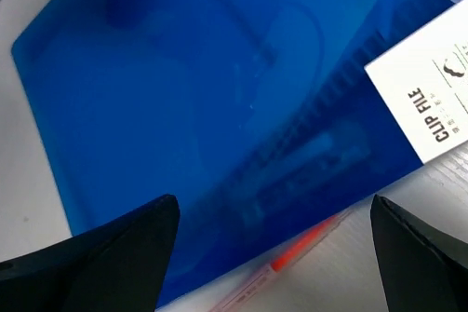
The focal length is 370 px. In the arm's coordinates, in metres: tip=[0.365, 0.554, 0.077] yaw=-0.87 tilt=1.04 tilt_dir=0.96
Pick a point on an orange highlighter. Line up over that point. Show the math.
Orange highlighter: pixel (267, 275)
Where the gripper would land: (311, 205)
Gap right in the picture ≈ -0.029 m
Gap up in the picture ≈ -0.040 m
Picture right, in the arm's axes = (cos(yaw), sin(yaw)) = (cos(-0.87), sin(-0.87)) = (0.645, -0.764)
Picture up, in the arm's axes = (-sin(yaw), cos(yaw)) = (0.764, 0.645)
Move = gap right × picture right + gap up × picture up = -0.029 × (0.645, -0.764) + (-0.040) × (0.764, 0.645) = (-0.049, -0.004) m
Goal = tip + move = (0.365, 0.554) + (-0.049, -0.004) = (0.316, 0.550) m
Distance to move = √((-0.049)² + (-0.004)²) = 0.049 m
Lined up before the move (within 0.02 m)? 0.049 ≥ 0.02, so no
